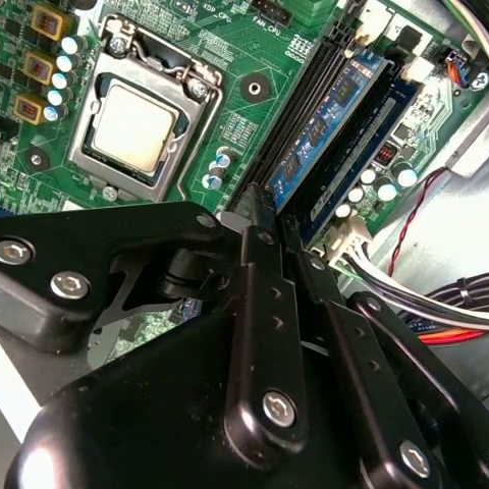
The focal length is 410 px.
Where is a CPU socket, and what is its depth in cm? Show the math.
Position in the image: (152, 102)
Endpoints: (110, 184), (169, 43)
Size in pixels = sqrt((169 - 110)^2 + (184 - 43)^2) = 153 px
Real size: about 6.5 cm
Depth = focal length * real size / size in pixels = 410 * 6.5 / 153 = 17.4 cm
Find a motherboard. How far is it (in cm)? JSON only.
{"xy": [61, 104], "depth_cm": 17.0}
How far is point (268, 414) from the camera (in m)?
0.064
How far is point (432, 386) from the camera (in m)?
0.100
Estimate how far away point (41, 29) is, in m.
0.151
